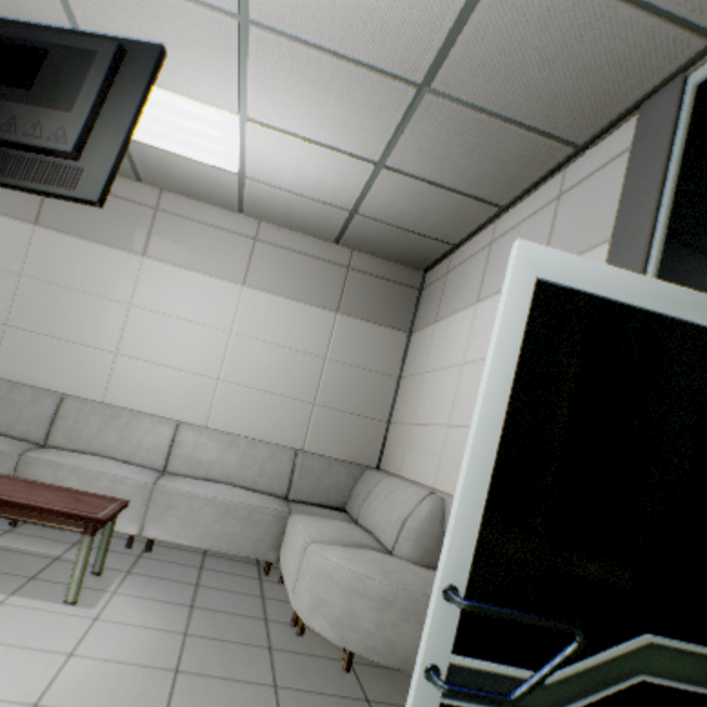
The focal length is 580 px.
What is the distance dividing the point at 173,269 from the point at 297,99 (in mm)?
2699

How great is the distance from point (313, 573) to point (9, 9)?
3.82m

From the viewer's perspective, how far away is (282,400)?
599 centimetres

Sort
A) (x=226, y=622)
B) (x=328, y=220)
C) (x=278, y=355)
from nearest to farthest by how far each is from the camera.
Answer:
(x=226, y=622) → (x=328, y=220) → (x=278, y=355)

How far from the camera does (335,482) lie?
18.9ft

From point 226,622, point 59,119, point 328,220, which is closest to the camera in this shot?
point 59,119

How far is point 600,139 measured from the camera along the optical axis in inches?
133

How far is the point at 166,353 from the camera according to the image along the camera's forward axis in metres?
5.82

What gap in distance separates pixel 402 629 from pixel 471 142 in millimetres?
2945

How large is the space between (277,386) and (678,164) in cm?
418

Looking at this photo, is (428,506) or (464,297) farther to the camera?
(464,297)

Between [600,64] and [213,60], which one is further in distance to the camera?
[213,60]

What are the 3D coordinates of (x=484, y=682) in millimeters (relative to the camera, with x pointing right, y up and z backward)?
(362, -912, -1523)

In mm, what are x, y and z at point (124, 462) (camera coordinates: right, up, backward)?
(-2137, -1043, -5396)

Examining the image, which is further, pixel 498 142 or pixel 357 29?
pixel 498 142

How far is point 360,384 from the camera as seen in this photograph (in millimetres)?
6169

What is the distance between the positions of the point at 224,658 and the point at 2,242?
4564 millimetres

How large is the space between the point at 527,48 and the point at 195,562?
4353mm

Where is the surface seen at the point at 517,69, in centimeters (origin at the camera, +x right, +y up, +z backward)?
(82, 139, -302)

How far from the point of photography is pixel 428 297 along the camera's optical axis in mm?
6115

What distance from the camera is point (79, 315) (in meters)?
5.71

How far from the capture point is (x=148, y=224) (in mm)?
5931

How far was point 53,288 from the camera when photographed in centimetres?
569
